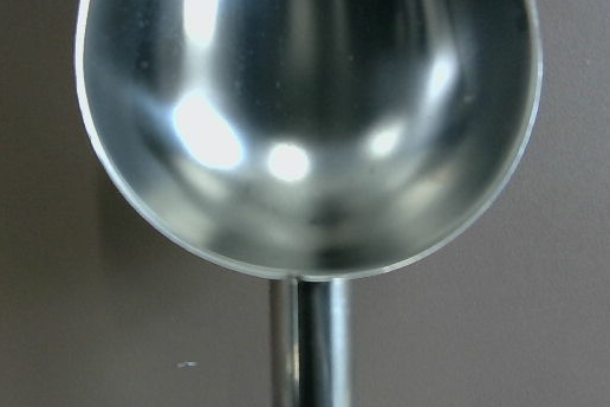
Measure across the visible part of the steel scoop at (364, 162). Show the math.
True size: about 9.6 cm
Edges: (103, 162), (517, 162)
Size in the image = 517 - 103 = 414 px
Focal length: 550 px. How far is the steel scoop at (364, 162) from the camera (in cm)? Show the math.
Distance = focal length * true size / size in the image = 550 * 9.6 / 414 = 12.8 cm
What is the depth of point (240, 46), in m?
0.133
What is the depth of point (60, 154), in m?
0.169
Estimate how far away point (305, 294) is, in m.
0.103
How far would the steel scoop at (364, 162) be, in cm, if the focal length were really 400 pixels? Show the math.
Distance = focal length * true size / size in the image = 400 * 9.6 / 414 = 9.3 cm
